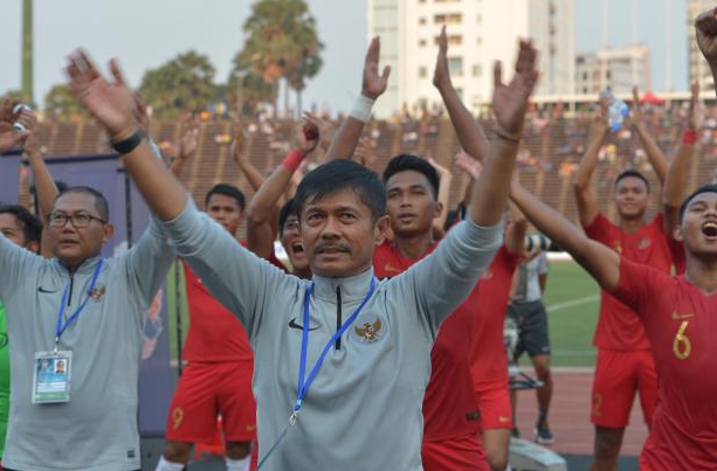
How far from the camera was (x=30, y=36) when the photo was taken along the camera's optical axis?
19154 millimetres

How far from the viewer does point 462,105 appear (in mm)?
4768

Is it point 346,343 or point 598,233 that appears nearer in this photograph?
point 346,343

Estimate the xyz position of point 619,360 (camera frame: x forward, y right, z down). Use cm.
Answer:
(824, 168, 81)

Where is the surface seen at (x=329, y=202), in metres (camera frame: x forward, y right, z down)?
(3.62, -0.08, -0.09)

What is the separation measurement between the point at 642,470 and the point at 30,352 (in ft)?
8.59

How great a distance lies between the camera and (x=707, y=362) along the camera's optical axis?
5241 mm

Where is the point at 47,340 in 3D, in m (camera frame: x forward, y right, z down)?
(5.33, -1.30, 0.44)

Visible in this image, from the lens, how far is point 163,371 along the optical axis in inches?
340

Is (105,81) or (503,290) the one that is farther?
(503,290)

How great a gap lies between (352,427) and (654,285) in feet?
7.42

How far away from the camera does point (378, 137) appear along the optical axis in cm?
5389

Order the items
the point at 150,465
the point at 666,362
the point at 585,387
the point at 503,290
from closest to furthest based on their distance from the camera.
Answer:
the point at 666,362
the point at 503,290
the point at 150,465
the point at 585,387

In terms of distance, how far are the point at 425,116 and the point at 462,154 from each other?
50.5 metres

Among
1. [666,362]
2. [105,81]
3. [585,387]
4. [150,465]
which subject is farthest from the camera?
[585,387]

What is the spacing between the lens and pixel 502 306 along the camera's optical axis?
750 cm

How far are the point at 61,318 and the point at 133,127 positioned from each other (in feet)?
7.37

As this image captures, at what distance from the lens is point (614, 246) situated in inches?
328

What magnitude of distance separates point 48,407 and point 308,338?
198cm

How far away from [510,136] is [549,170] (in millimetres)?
48394

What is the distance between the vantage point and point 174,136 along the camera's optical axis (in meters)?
54.7

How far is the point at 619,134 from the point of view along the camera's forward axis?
169 feet

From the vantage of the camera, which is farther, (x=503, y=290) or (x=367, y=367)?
(x=503, y=290)
